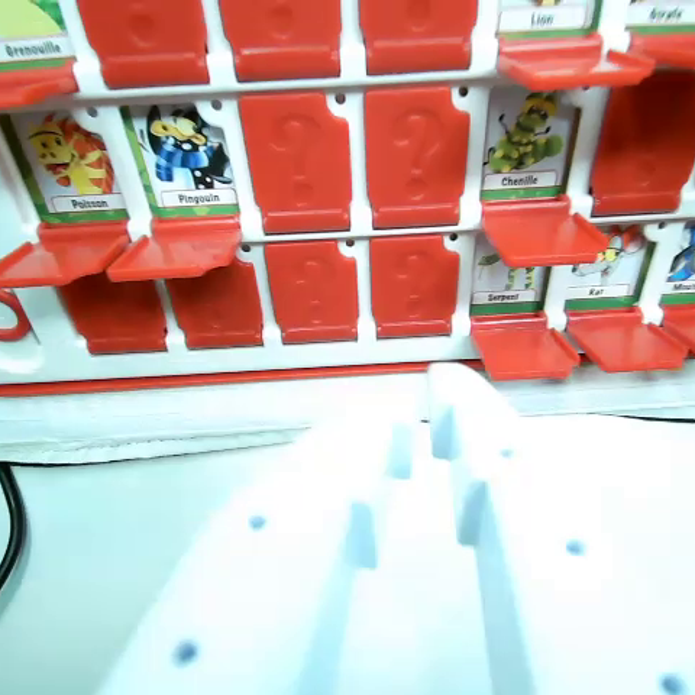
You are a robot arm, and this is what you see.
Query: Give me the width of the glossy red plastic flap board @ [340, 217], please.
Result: 2.7 cm
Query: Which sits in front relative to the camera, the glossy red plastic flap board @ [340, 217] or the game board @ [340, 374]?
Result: the glossy red plastic flap board
